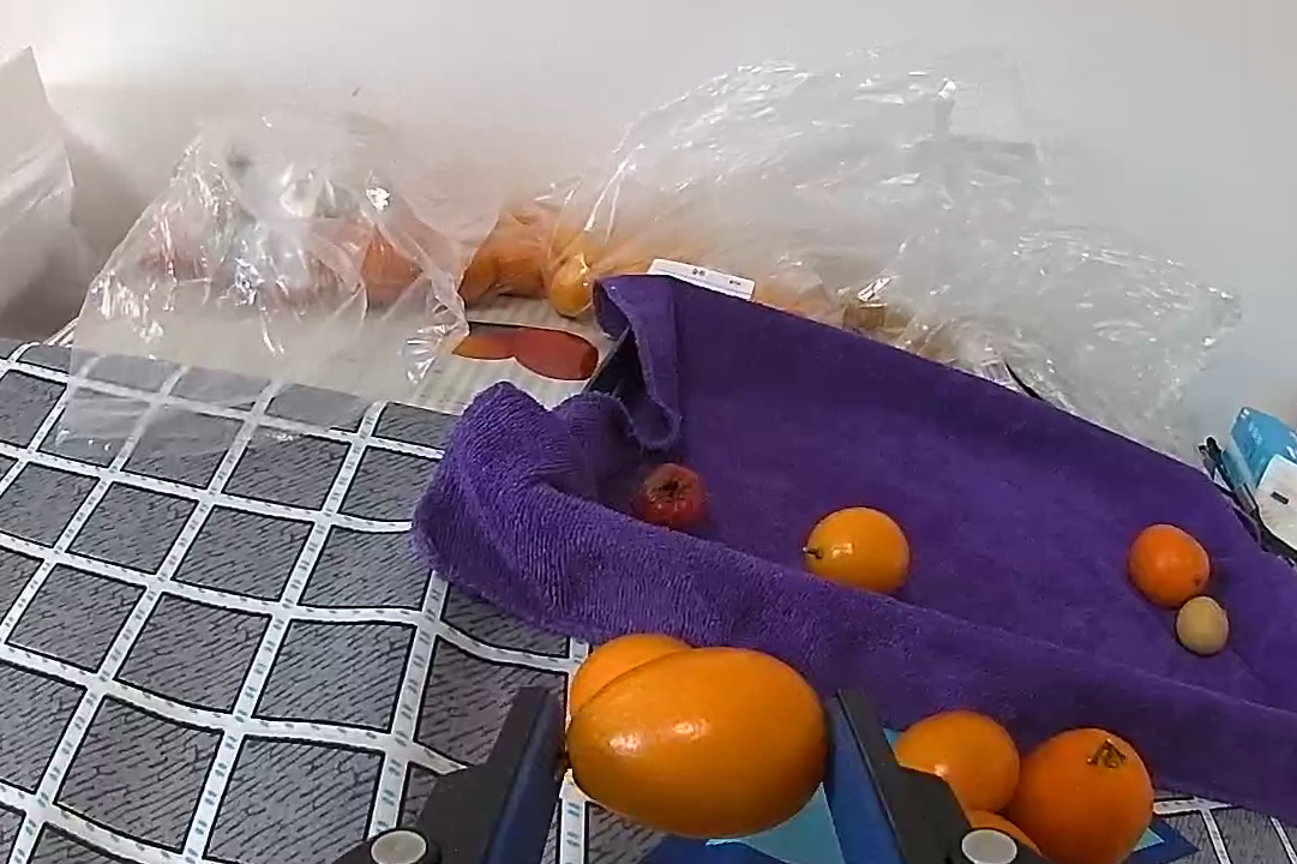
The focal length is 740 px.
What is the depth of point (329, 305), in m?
0.27
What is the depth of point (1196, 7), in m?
0.34
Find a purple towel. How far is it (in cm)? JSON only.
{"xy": [992, 517], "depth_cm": 30.7}
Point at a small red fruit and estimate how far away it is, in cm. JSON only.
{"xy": [673, 491], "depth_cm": 23.2}
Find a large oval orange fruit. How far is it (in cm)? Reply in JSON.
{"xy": [706, 745], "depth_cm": 10.2}
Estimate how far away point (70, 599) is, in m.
0.15
